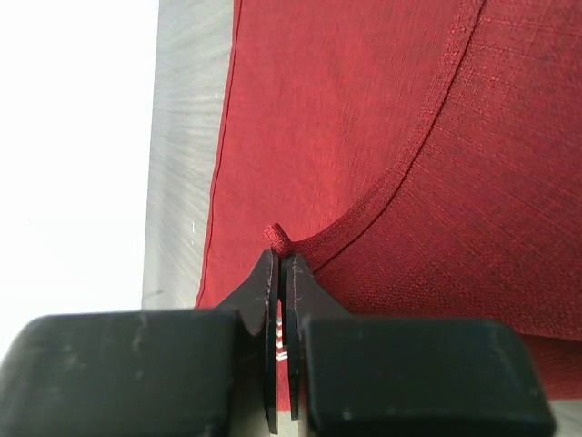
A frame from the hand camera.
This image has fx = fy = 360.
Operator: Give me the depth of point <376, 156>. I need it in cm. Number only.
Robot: 16.7
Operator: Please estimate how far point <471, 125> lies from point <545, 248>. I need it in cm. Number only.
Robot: 4.5
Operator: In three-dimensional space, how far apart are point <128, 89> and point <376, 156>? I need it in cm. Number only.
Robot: 56.6
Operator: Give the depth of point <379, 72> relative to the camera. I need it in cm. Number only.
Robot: 16.6
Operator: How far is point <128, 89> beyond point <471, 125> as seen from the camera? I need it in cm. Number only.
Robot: 47.9
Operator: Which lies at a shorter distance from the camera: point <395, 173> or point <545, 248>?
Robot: point <545, 248>
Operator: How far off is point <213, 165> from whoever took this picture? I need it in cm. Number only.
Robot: 35.1
